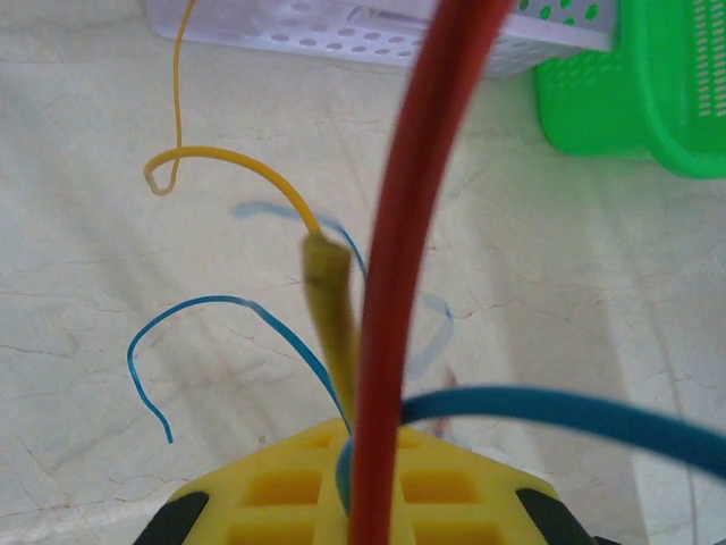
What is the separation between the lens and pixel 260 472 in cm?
6.9

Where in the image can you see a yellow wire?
[329, 298]

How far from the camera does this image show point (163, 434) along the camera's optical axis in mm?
216

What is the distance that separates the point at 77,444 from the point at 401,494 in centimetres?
19.7

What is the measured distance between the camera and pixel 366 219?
269 millimetres

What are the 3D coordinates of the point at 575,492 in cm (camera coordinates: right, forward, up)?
(17.6, 35.5, -17.6)

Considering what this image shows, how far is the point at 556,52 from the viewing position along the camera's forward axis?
0.858 feet

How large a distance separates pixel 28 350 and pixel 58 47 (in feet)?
0.44

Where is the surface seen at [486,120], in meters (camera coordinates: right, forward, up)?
(0.091, 0.313, 0.108)

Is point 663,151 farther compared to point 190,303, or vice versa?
point 663,151

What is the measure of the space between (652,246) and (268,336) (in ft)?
1.20

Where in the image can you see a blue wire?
(567, 411)

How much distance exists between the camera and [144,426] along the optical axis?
0.21m

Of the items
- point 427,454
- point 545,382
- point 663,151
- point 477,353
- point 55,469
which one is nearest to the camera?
point 427,454

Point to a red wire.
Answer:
(418, 227)

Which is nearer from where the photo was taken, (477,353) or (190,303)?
(190,303)

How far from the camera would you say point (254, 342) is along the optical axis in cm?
23.7

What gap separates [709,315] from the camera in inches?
17.78

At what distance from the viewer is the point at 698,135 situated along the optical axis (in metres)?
0.41

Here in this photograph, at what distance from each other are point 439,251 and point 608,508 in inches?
10.96
